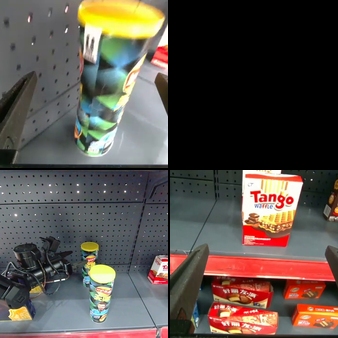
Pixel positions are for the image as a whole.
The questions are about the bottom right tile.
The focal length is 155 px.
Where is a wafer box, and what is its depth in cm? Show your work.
Position in the image: (272, 209)
Endpoints: (241, 207), (296, 208)
Size in the image = √((296 - 241)² + (208 - 207)²) = 55 px
Actual size ≈ 9.8 cm
Depth = focal length · actual size / size in the image = 155 · 9.8 / 55 = 27.6 cm
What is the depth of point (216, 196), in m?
0.506
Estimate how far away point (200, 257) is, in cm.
10.3
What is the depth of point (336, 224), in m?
0.449
